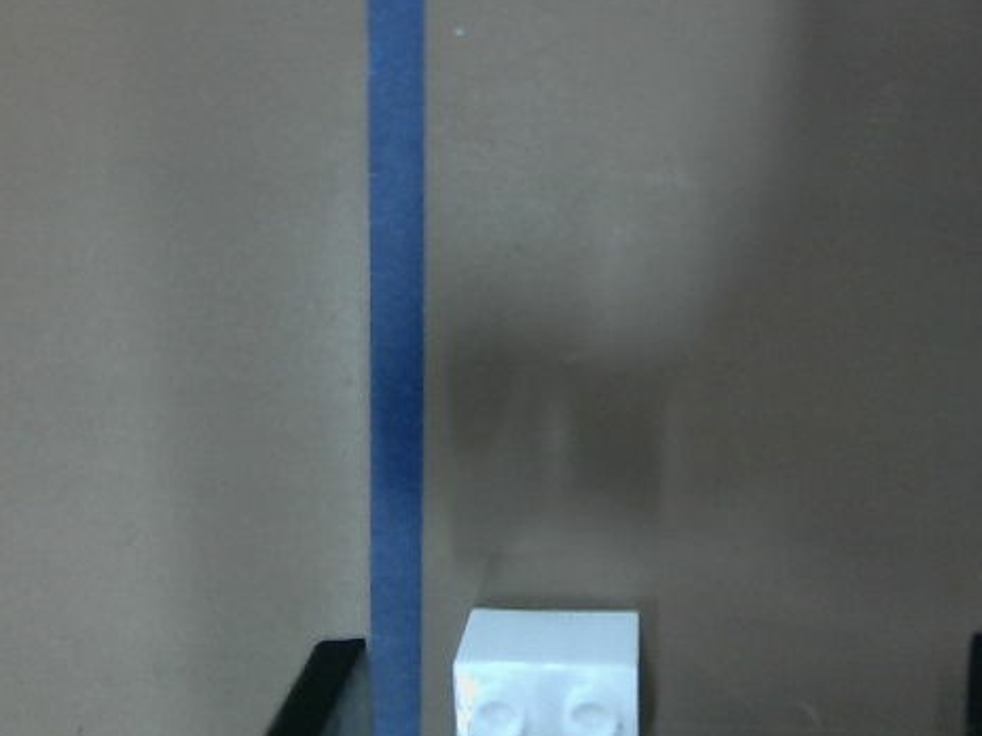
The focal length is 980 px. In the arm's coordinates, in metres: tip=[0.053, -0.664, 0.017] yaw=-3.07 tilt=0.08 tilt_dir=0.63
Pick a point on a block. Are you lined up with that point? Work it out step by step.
Block: at (544, 707)
Going straight down, the gripper lands at: (673, 577)
Offset right in the image ≈ -0.023 m
Offset up in the image ≈ -0.016 m
Image right, in the arm's axes = (cos(yaw), sin(yaw)) = (cos(-3.07), sin(-3.07)) = (-0.997, -0.072)
Image up, in the arm's axes = (-sin(yaw), cos(yaw)) = (0.072, -0.997)
Move = offset right × image right + offset up × image up = -0.023 × (-0.997, -0.072) + (-0.016) × (0.072, -0.997) = (0.022, 0.018) m
Target = tip + move = (0.053, -0.664) + (0.022, 0.018) = (0.075, -0.646) m
Distance to move = √(0.022² + 0.018²) = 0.028 m
Lined up (within 0.02 m)? 0.028 ≥ 0.02, so no
